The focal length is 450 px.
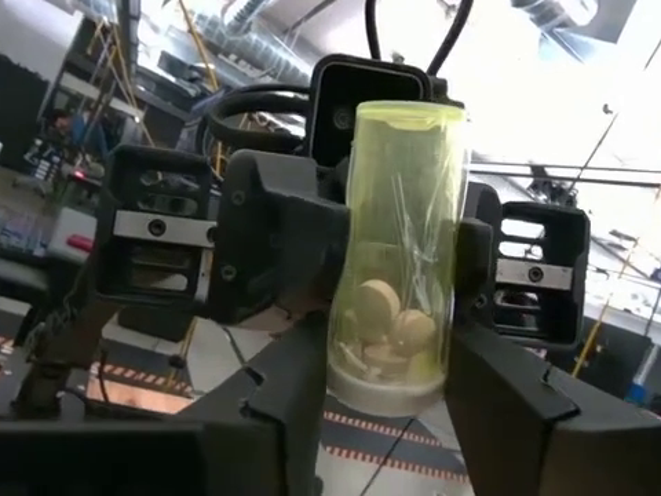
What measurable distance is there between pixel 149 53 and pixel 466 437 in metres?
5.012

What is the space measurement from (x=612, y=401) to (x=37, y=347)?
0.752 m

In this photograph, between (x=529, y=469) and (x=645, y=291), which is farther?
(x=645, y=291)

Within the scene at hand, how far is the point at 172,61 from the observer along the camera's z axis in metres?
4.421

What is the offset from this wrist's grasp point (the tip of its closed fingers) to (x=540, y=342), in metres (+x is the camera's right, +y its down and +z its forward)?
(0.070, 0.018, 0.067)

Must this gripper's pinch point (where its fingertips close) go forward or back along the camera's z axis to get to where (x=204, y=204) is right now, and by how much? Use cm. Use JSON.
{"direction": "forward", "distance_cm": 6.6}

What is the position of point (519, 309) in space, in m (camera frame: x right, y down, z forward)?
(0.080, 0.026, 0.185)

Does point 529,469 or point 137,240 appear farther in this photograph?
point 137,240

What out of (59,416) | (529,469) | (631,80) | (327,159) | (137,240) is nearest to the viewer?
(529,469)

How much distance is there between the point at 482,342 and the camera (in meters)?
0.085

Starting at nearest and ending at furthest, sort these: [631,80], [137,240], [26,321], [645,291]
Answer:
[137,240] < [26,321] < [631,80] < [645,291]

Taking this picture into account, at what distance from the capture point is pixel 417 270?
0.307 ft

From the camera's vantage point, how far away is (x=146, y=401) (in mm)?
858

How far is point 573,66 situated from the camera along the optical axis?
2.634 meters

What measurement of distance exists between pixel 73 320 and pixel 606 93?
3025mm

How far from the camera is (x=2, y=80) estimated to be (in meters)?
4.025

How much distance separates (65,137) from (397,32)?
3073 millimetres

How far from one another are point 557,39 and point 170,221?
297.2 centimetres

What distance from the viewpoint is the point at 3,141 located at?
4.040 m

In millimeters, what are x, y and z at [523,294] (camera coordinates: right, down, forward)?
(81, 19, 184)

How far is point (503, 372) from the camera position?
7.3 centimetres

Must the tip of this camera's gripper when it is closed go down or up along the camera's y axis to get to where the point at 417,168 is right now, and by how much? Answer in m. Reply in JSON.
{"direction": "up", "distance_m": 0.036}

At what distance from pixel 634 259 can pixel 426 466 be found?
242.5cm

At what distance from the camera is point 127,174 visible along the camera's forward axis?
17.4cm

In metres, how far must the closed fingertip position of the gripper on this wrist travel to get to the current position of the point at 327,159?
0.113

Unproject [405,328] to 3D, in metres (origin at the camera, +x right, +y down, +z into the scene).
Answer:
(0.016, 0.017, 0.093)

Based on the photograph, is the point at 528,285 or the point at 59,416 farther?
the point at 59,416
